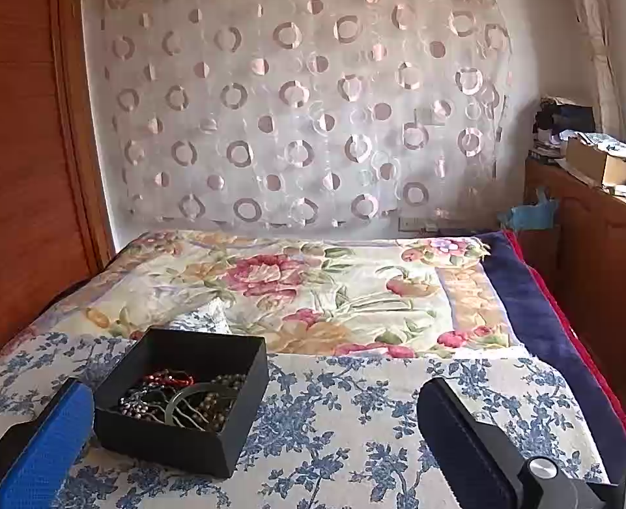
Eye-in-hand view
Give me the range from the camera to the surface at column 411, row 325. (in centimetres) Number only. 98.6
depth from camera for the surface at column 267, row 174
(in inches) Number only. 86.0
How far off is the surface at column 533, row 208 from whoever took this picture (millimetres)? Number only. 1683
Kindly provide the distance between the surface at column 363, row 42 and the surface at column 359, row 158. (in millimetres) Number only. 630
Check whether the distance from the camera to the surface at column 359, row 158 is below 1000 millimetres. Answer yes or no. No.
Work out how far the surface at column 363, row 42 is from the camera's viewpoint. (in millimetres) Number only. 1884
